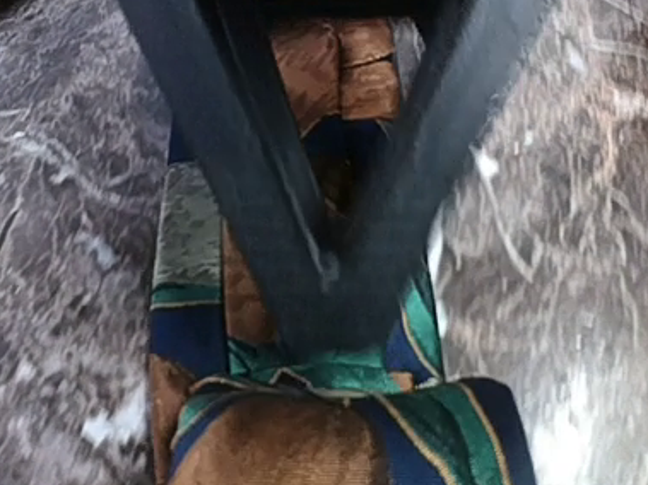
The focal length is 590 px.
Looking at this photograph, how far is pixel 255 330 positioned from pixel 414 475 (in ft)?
0.21

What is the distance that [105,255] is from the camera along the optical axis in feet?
0.48

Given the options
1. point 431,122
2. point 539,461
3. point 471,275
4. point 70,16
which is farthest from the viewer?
point 70,16

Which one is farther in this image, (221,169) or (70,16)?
(70,16)

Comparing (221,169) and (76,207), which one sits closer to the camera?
(221,169)

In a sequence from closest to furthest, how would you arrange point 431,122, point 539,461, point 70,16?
point 431,122 → point 539,461 → point 70,16

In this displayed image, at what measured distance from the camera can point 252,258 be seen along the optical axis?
8.7 cm

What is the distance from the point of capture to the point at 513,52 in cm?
6.9

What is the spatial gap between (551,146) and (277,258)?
11.3 cm

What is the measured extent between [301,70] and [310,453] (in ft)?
0.31

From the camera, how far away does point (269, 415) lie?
69 mm

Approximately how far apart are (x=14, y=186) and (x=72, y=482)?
0.09 metres

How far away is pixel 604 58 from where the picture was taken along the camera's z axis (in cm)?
18.9

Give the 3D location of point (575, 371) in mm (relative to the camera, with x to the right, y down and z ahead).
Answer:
(59, 31, 128)

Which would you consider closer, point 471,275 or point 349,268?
point 349,268

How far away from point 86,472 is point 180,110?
0.09 meters

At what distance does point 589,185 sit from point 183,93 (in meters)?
0.13

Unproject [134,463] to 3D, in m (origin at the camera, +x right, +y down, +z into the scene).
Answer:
(-0.041, 0.048, 0.117)

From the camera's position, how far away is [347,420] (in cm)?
6.8

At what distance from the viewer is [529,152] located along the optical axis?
0.538ft

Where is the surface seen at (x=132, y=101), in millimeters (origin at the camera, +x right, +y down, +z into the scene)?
(-61, -45, 177)

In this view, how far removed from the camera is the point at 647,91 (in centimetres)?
18.0

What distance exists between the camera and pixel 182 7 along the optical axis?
2.67 inches
